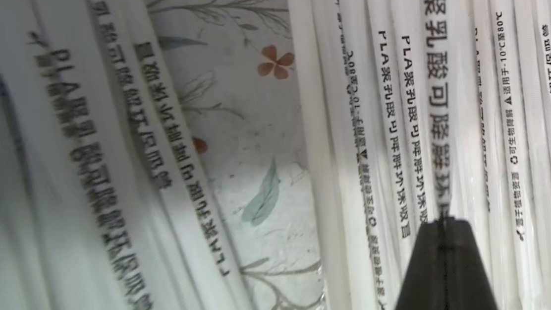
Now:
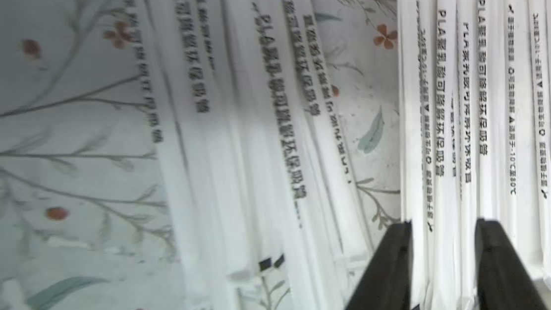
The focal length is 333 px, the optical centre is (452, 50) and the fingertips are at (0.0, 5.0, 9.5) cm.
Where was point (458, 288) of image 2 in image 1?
out of view
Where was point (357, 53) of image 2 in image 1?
[233, 89]
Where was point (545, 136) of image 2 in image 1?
[518, 164]
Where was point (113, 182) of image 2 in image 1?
out of view
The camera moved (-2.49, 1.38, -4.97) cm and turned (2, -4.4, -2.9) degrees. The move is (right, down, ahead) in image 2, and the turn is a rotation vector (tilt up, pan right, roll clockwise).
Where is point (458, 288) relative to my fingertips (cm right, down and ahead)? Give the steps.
Match in image 1: out of view, so can't triangulate
Estimated depth ≈ 18.5 cm
Right of the camera ≈ 0.4 cm
Down from the camera ≈ 12.4 cm
From the fingertips = (right, down, depth) − fingertips = (0.4, 12.4, 18.5) − (0.0, 5.0, 9.5) = (0.4, 7.4, 9.0) cm
Is that point where the fingertips would close? no
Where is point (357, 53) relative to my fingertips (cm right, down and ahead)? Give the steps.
Match in image 1: (233, 89)
Lens distortion: small
Corrected for the turn = (233, 89) rotated by (-2, 4.4, 2.9) degrees = (265, 89)
Disparity in x = 265 − 357 = -92 px
Pixels from centre = 265 − 452 = -187 px
Depth = (focal length × move right − pixels from centre × move ahead) ÷ disparity = (333 × (-2.49) − (-187) × (-4.97)) ÷ (-92) = (-829.17 − 929.39) ÷ (-92) = -1758.56 ÷ (-92) = 19.1 cm
Right of the camera = (x − centre x) × depth ÷ focal length = (357 − 452) × 19.1 ÷ 333 = -5.4 cm
Down from the camera = (y − centre y) × depth ÷ focal length = (53 − 50) × 19.1 ÷ 333 = 0.2 cm
From the fingertips = (right, down, depth) − fingertips = (-5.4, 0.2, 19.1) − (0.0, 5.0, 9.5) = (-5.4, -4.8, 9.6) cm
Is that point where the fingertips would close? no
